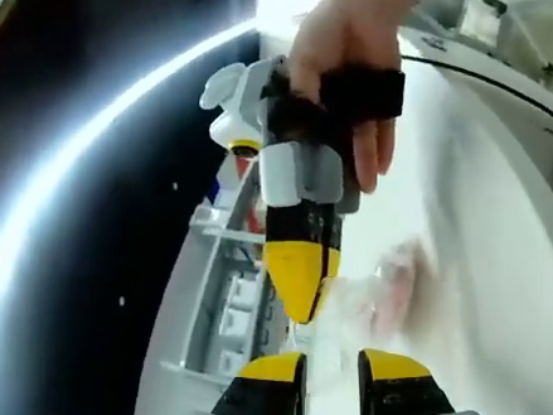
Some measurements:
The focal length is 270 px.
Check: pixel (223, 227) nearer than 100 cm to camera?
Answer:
No.
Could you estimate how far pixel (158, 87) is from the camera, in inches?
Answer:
Maybe 101 in.
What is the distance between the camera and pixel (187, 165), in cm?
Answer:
The depth is 349 cm.
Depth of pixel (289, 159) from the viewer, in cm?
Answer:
15 cm from the camera.
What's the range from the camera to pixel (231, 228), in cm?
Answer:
Approximately 314 cm.
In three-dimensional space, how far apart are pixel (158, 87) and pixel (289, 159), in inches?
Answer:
Around 121 in, point to point.
